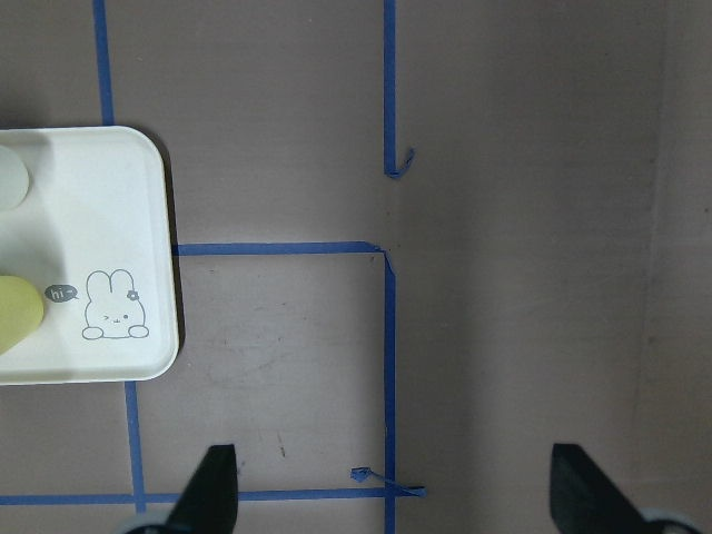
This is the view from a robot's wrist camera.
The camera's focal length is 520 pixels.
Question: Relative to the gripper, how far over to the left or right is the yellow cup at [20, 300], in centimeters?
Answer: 29.4 cm to the left or so.

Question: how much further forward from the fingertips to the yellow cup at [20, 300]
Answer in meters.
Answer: 0.265 m.

